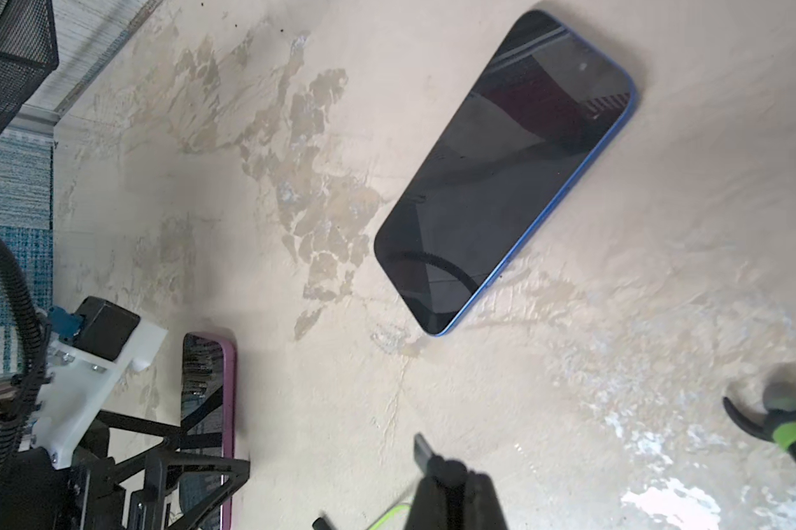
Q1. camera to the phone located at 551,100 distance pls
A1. Depth: 20cm.

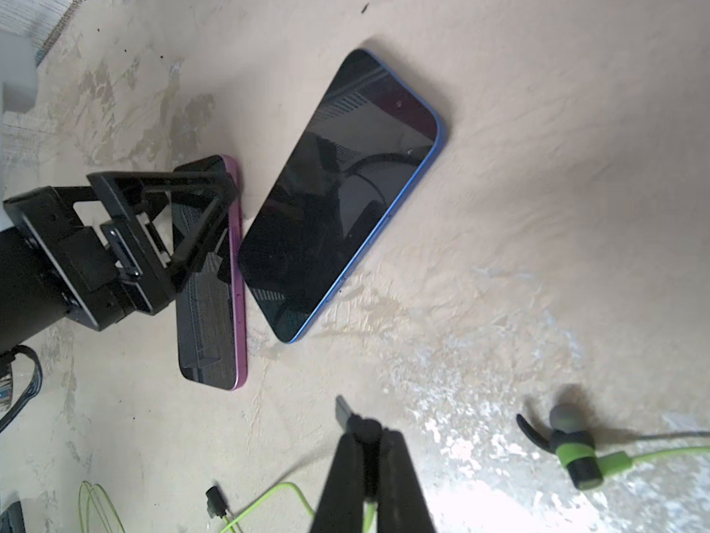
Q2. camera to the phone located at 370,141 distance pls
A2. Depth: 19cm.

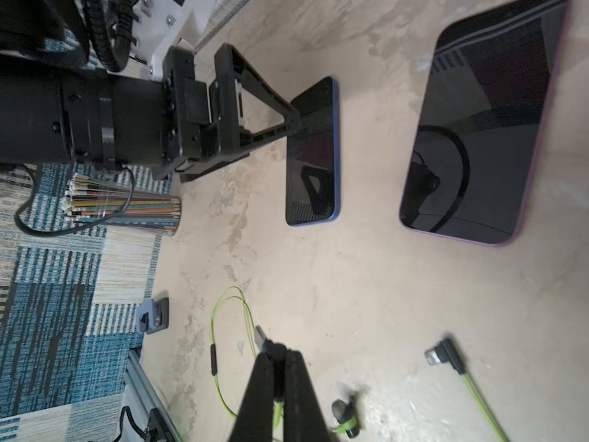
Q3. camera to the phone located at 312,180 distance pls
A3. Depth: 29cm.

